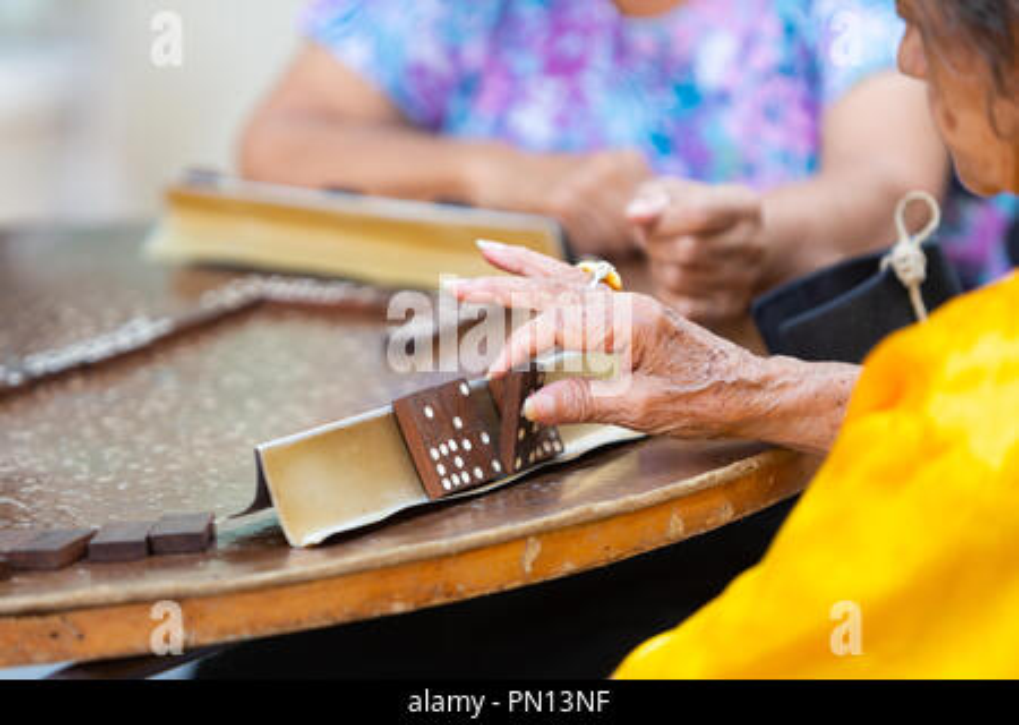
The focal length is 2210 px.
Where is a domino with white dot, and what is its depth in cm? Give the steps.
Pixel: (449, 440)
Edges: (420, 393), (476, 485)
Size in pixels = √((476 - 420)² + (485 - 393)²) = 108 px
Actual size ≈ 4.7 cm
Depth = focal length · actual size / size in pixels = 2210 · 4.7 / 108 = 96.2 cm
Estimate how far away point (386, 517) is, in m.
0.931
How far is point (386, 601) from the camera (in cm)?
89.6
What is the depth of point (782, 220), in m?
1.283
